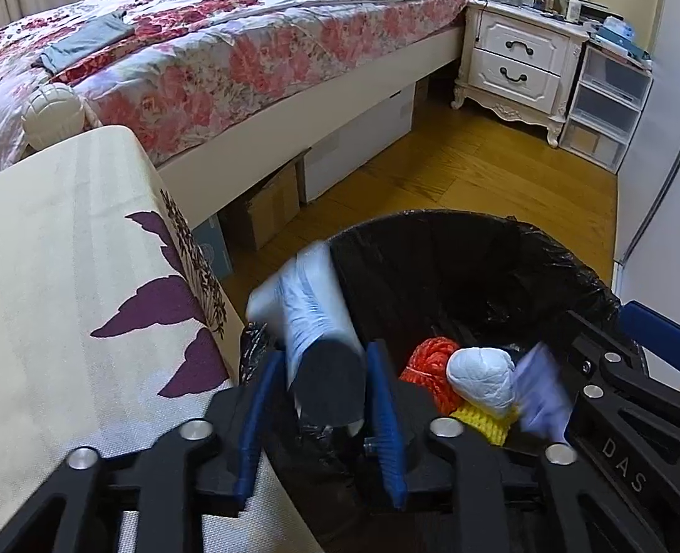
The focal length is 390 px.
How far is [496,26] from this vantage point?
124.9 centimetres

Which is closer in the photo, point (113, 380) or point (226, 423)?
point (226, 423)

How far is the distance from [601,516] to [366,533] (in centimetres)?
17.1

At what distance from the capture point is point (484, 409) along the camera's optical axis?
0.827 feet

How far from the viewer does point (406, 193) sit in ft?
3.97

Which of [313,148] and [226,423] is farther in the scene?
[313,148]

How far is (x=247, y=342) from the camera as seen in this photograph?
21.5 centimetres

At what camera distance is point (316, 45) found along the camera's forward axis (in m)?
0.75

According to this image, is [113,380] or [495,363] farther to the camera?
[495,363]

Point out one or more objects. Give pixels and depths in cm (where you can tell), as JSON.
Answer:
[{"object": "cloth-covered table", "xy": [37, 279], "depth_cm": 15.6}, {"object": "black cap", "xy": [330, 388]}]

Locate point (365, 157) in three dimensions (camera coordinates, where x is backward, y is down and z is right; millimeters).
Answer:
(-1285, -409, 92)

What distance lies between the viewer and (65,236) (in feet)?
0.59

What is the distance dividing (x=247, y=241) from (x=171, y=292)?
33.58 inches

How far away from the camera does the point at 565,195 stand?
1.24 m

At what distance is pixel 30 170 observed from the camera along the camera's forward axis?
22.6 cm

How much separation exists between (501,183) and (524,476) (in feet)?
4.49

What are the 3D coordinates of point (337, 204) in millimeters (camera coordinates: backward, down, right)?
(-1162, -218, -8)

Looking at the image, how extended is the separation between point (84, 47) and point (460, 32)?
1479 mm
